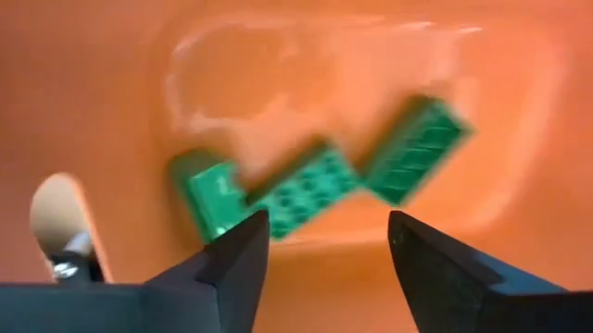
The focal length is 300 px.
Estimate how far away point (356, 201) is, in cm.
22.9
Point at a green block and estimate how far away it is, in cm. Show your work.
Location: (424, 134)
Edges: (373, 191), (447, 105)
Apparent size = √((447 - 373)² + (191 - 105)²) = 113 px
Real size ≈ 7.6 cm
Distance from the camera = focal length × real size / apparent size = 300 × 7.6 / 113 = 20.2 cm
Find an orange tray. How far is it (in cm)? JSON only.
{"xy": [143, 79], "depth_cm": 16.6}
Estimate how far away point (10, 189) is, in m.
0.171
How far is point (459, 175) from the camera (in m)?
0.240
